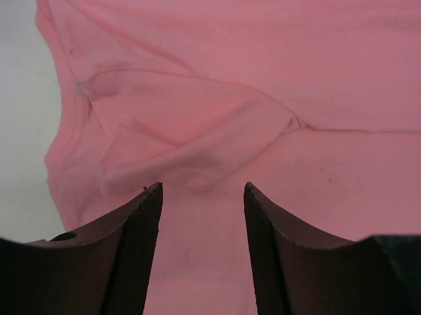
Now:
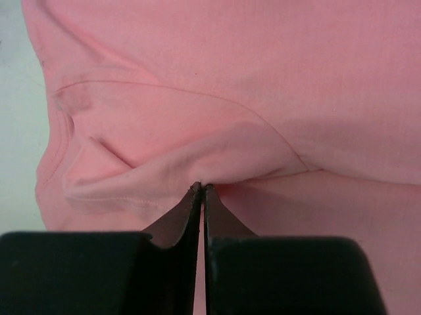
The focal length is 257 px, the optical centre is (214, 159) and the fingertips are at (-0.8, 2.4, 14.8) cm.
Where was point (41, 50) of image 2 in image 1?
[71, 40]
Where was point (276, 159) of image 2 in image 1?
[287, 123]
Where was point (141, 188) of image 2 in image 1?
[189, 163]
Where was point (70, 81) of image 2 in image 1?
[103, 68]
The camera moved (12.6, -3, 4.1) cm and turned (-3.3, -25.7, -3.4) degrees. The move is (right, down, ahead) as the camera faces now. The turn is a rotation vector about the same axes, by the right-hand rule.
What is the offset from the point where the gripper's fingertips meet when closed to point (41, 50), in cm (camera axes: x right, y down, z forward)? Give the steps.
Same point in image 1: (71, 40)
Lens distortion: small
Corrected for the turn = (71, 40) rotated by (3.3, 25.7, 3.4) degrees = (204, 33)
Parallax in x = 204 - 41 = 163 px
Pixels from centre = 204 - 214 = -10 px
Depth = (focal length * move right - pixels from centre * move ahead) / parallax = (257 * 12.6 - (-10) * 4.1) / 163 = (3238.2 - (-41)) / 163 = 3279.2 / 163 = 20.1 cm
Right of the camera ≈ -13.8 cm
Down from the camera ≈ -8.6 cm
Offset = (right, down, depth) - fingertips = (-13.8, -8.6, 20.1) - (-0.8, 2.4, 14.8) = (-13.0, -11.0, 5.3) cm
Between the fingers? no
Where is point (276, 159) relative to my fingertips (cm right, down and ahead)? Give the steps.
Same point in image 1: (287, 123)
Lens distortion: small
Corrected for the turn = (287, 123) rotated by (3.3, 25.7, 3.4) degrees = (447, 105)
Parallax in x = 447 - 276 = 171 px
Pixels from centre = 447 - 214 = 233 px
Depth = (focal length * move right - pixels from centre * move ahead) / parallax = (257 * 12.6 - 233 * 4.1) / 171 = (3238.2 - 955.3) / 171 = 2282.9 / 171 = 13.4 cm
Right of the camera = (x - centre x) * depth / focal length = (276 - 214) * 13.4 / 257 = 3.2 cm
Down from the camera = (y - centre y) * depth / focal length = (159 - 159) * 13.4 / 257 = 0.0 cm
Offset = (right, down, depth) - fingertips = (3.2, 0.0, 13.4) - (-0.8, 2.4, 14.8) = (4.0, -2.4, -1.4) cm
Between the fingers? no
